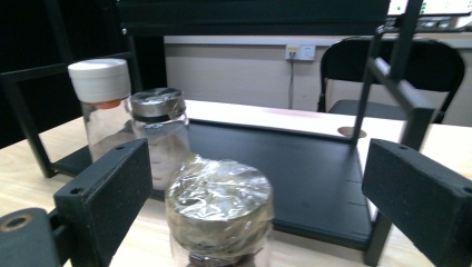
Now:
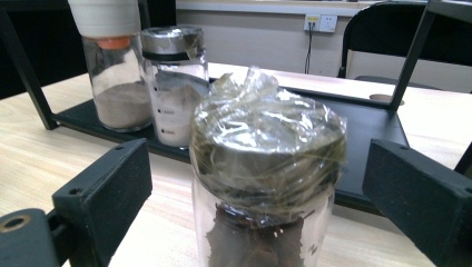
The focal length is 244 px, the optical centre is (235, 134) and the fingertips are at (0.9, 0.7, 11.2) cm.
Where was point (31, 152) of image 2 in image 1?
[33, 202]
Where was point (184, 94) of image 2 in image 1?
[169, 142]
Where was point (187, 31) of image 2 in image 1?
[169, 97]
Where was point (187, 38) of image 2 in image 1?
[169, 103]
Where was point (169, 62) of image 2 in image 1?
[155, 123]
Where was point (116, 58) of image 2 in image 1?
[109, 115]
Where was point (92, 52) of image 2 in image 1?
[90, 114]
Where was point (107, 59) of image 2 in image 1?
[102, 117]
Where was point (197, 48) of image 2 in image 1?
[178, 110]
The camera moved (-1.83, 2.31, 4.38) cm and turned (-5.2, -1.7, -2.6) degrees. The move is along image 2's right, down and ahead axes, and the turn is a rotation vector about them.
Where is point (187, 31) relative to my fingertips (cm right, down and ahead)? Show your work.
Same point in image 1: (169, 97)
Lens distortion: small
Corrected for the turn = (169, 97) rotated by (5.2, 1.7, 2.6) degrees = (178, 71)
Shift in y = 71 - 31 = 40 px
Pixels from centre = 71 - 134 = -63 px
Depth = (focal length · move down - pixels from centre · move ahead) / shift = (244 · 2.31 - (-63) · 4.38) / 40 = (563.64 - (-275.94)) / 40 = 839.58 / 40 = 21.0 cm
Right of the camera = (x - centre x) · depth / focal length = (187 - 235) · 21.0 / 244 = -4.1 cm
Down from the camera = (y - centre y) · depth / focal length = (31 - 134) · 21.0 / 244 = -8.9 cm
Offset = (right, down, depth) - fingertips = (-4.1, -8.9, 21.0) - (0.9, 0.7, 11.2) = (-5.0, -9.6, 9.8) cm
Between the fingers? no
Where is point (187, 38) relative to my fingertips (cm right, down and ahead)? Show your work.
Same point in image 1: (169, 103)
Lens distortion: small
Corrected for the turn = (169, 103) rotated by (5.2, 1.7, 2.6) degrees = (178, 78)
Shift in y = 78 - 38 = 40 px
Pixels from centre = 78 - 134 = -56 px
Depth = (focal length · move down - pixels from centre · move ahead) / shift = (244 · 2.31 - (-56) · 4.38) / 40 = (563.64 - (-245.28)) / 40 = 808.92 / 40 = 20.2 cm
Right of the camera = (x - centre x) · depth / focal length = (187 - 235) · 20.2 / 244 = -4.0 cm
Down from the camera = (y - centre y) · depth / focal length = (38 - 134) · 20.2 / 244 = -7.9 cm
Offset = (right, down, depth) - fingertips = (-4.0, -7.9, 20.2) - (0.9, 0.7, 11.2) = (-4.9, -8.6, 9.0) cm
Between the fingers? no
